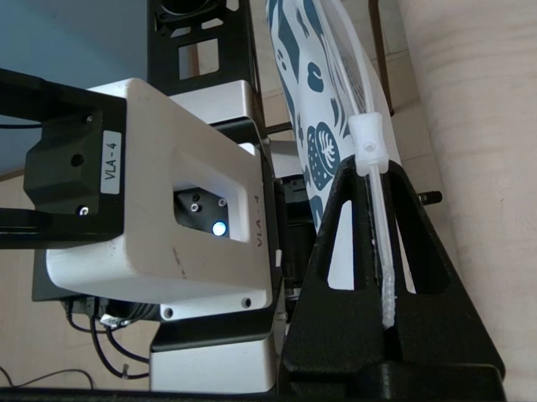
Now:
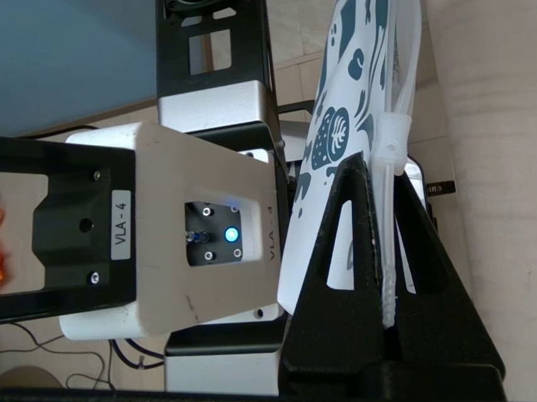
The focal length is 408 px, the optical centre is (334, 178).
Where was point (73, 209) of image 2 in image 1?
[65, 147]
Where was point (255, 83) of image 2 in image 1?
[242, 83]
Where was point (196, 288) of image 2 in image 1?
[183, 245]
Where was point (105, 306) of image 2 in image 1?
[93, 235]
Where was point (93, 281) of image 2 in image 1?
[82, 213]
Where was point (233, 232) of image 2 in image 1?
[220, 226]
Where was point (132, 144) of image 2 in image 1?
[124, 93]
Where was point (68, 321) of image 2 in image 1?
[54, 260]
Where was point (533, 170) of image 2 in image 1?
[497, 106]
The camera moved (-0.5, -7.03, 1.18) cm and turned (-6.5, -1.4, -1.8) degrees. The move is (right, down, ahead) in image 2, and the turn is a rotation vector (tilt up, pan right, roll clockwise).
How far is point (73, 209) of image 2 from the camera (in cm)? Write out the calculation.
Match in image 1: (65, 147)
Lens distortion: small
With the camera's turn undone = (65, 147) rotated by (6.5, 1.4, 1.8) degrees = (77, 92)
Disparity in y = 92 - 209 = -117 px
Pixels from centre = 92 - 178 = -86 px
Depth = (focal length * move down - pixels from centre * move ahead) / disparity = (408 * (-7.03) - (-86) * 1.18) / (-117) = (-2868.24 - (-101.48)) / (-117) = -2766.76 / (-117) = 23.6 cm
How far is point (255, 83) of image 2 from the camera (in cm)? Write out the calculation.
Match in image 1: (242, 83)
Lens distortion: small
With the camera's turn undone = (242, 83) rotated by (6.5, 1.4, 1.8) degrees = (253, 30)
Disparity in y = 30 - 83 = -53 px
Pixels from centre = 30 - 178 = -148 px
Depth = (focal length * move down - pixels from centre * move ahead) / disparity = (408 * (-7.03) - (-148) * 1.18) / (-53) = (-2868.24 - (-174.64)) / (-53) = -2693.6 / (-53) = 50.8 cm
